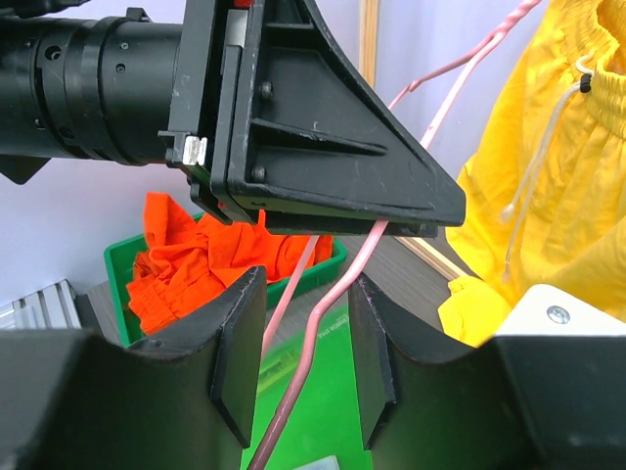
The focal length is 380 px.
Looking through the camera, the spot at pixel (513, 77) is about 56.6 cm away.
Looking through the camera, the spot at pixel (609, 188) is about 31.9 cm away.
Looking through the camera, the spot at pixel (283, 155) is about 13.1 cm away.
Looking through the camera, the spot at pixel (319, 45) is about 13.3 cm away.
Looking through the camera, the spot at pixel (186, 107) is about 12.2 cm away.
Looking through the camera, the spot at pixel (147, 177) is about 69.7 cm away.
